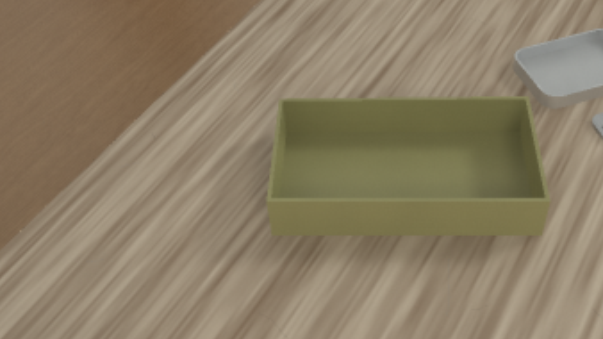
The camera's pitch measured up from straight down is 44°.
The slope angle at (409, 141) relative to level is 1°.
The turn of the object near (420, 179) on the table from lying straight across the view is 4°.
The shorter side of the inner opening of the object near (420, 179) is 7 centimetres.
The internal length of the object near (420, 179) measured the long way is 14 centimetres.
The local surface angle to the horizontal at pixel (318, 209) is 87°.
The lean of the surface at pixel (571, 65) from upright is 90°.
